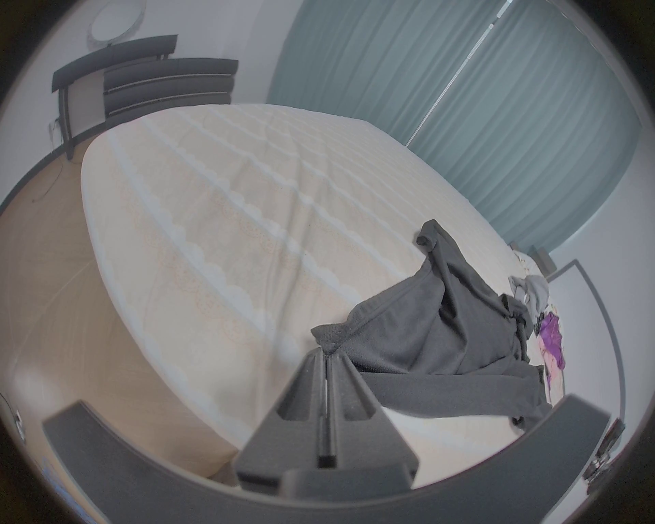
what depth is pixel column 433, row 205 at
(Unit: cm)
44.5 centimeters.
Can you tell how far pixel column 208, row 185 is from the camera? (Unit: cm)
I'd estimate 17.2 centimeters.
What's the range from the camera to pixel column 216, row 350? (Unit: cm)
10.2 centimeters, roughly.
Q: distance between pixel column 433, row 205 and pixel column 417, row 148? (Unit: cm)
About 116.6 centimeters apart.
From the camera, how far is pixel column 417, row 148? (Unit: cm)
The camera is 119.5 centimeters from pixel column 417, row 148.
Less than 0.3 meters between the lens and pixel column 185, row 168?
yep
